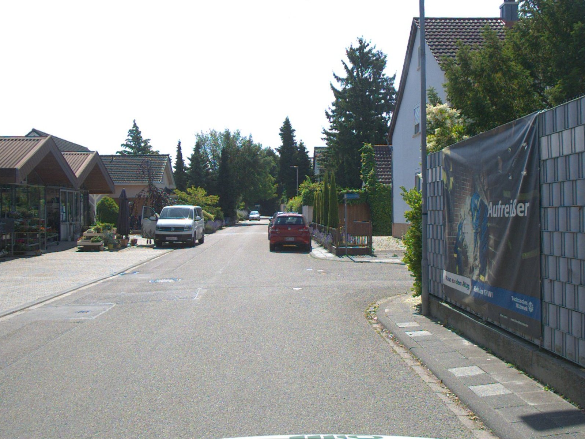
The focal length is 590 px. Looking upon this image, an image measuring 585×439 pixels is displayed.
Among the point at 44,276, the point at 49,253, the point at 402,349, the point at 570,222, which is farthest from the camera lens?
the point at 49,253

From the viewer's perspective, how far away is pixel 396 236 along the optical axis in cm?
3092

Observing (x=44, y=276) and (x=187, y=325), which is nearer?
(x=187, y=325)

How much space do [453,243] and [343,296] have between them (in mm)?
3493

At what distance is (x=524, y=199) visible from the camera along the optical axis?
567cm

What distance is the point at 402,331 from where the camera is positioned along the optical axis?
7.74 meters

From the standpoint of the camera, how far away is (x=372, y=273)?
1532cm

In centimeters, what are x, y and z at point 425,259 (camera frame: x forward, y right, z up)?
(895, 202, -59)

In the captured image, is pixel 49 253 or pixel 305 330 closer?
pixel 305 330

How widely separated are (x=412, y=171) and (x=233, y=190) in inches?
1816

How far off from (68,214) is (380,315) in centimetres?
2614

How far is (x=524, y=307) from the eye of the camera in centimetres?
576

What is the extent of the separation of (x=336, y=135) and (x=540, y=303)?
5597 centimetres

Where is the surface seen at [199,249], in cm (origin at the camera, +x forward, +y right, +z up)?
(2632, -413, -127)

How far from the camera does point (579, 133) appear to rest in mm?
4685

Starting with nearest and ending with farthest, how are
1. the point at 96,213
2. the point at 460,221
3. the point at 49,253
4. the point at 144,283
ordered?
1. the point at 460,221
2. the point at 144,283
3. the point at 49,253
4. the point at 96,213

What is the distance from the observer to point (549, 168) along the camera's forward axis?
519cm

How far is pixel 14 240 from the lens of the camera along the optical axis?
894 inches

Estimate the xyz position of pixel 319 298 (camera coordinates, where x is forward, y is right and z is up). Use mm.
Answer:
(10724, 480, -1367)

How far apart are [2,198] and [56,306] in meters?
15.7

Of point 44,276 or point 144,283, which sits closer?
point 144,283

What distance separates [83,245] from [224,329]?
20174 millimetres

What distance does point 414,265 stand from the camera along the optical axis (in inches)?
379
